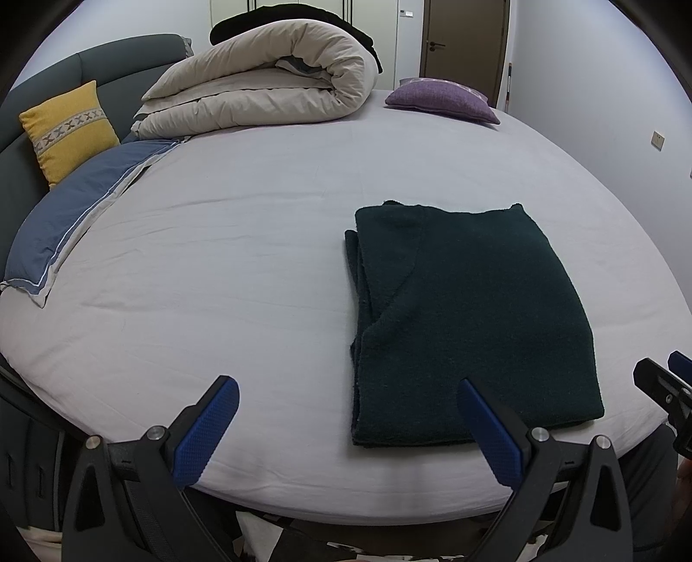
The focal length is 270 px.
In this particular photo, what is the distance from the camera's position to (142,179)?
491mm

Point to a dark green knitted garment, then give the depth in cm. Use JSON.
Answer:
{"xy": [466, 320], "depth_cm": 21.0}

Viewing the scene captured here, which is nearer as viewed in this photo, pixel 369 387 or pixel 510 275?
pixel 369 387

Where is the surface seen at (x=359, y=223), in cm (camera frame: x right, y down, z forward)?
(1.4, -8.6, 29.0)

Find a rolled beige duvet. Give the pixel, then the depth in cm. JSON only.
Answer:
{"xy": [267, 82], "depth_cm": 56.2}

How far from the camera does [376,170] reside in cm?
40.4

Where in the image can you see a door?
(464,36)

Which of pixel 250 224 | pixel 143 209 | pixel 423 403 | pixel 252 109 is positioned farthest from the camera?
pixel 252 109

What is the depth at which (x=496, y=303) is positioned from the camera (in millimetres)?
220

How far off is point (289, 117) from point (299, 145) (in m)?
0.205

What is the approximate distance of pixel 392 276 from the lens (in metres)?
0.241

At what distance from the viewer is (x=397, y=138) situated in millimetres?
524

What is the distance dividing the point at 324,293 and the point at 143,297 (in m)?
0.212

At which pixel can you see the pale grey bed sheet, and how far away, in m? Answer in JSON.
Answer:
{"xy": [225, 258], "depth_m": 0.272}

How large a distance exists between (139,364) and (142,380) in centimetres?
1.8

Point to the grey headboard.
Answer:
(108, 65)

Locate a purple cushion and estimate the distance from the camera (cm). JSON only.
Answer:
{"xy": [440, 100], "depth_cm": 68.3}

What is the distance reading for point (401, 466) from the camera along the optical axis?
0.150 m

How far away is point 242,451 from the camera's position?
153mm

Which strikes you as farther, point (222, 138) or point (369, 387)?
point (222, 138)

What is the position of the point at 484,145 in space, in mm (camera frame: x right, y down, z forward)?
(357, -401, 538)

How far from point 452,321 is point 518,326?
6.8cm

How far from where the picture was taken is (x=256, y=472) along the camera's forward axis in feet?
0.475
